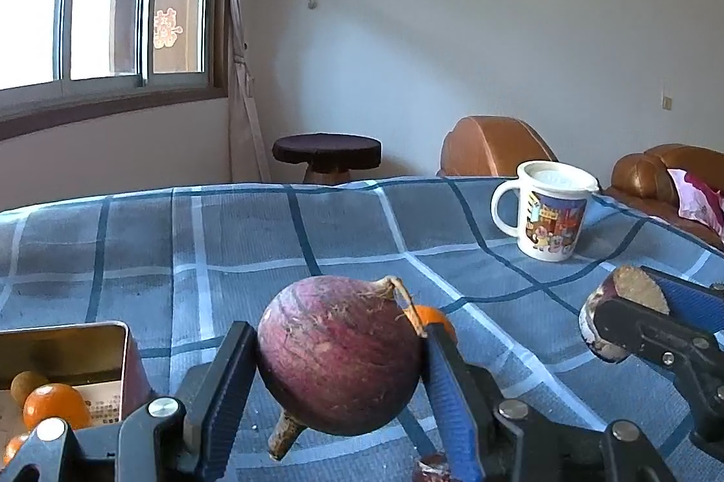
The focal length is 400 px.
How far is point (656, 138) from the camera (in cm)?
206.5
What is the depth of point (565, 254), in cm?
41.0
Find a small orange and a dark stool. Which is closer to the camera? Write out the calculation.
Small orange: at (55, 399), depth ≈ 16.0 cm
Dark stool: at (328, 157), depth ≈ 211.9 cm
Comparison: 16.0 < 211.9
Closer to the camera: small orange
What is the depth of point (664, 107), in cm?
197.0
